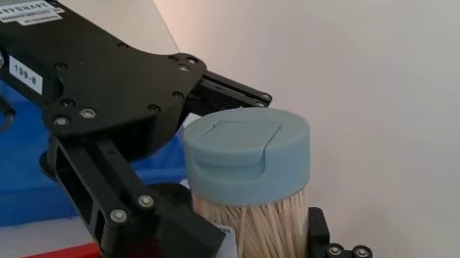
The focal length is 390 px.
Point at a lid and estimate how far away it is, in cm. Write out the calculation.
Location: (248, 154)
Opposite edges: (185, 156), (309, 156)
Size in pixels = 309 - 185 = 124 px
Physical size ≈ 4.4 cm
Distance from the camera = focal length × physical size / size in pixels = 390 × 4.4 / 124 = 13.8 cm
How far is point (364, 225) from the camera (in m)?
0.40
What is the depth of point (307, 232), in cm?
14.6
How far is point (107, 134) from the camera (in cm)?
13.7
